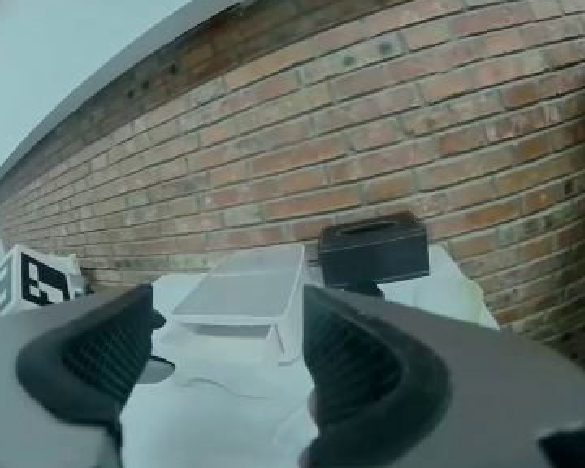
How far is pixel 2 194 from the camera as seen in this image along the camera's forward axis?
41.20 inches

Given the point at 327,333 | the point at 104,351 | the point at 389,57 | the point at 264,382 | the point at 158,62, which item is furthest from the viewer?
the point at 158,62

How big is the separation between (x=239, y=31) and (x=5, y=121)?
127.5 cm

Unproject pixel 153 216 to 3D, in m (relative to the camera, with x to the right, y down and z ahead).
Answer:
(-0.436, -0.039, 0.702)

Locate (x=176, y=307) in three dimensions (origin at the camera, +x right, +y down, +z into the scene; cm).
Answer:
(-18.8, 13.3, 39.1)

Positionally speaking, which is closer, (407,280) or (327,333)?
(327,333)

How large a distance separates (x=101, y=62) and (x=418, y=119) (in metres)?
0.794

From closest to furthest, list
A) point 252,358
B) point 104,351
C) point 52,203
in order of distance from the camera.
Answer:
point 104,351 → point 252,358 → point 52,203

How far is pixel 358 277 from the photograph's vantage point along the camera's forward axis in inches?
19.37

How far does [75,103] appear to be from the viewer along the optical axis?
1.775ft

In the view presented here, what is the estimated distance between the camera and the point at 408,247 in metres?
0.452

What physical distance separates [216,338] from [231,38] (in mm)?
649

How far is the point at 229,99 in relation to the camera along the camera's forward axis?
0.529 metres

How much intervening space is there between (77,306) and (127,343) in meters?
0.023

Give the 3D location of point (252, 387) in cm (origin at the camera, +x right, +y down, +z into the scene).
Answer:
(-4.3, 21.1, 32.4)

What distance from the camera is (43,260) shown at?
147mm

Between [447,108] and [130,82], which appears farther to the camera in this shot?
[130,82]

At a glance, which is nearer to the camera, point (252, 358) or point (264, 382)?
point (264, 382)

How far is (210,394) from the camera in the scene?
31.6cm

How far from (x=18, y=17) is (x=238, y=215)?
140.6cm

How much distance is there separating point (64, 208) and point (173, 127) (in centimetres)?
78.9

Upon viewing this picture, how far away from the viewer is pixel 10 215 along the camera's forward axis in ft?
3.535

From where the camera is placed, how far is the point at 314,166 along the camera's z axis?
0.552 metres
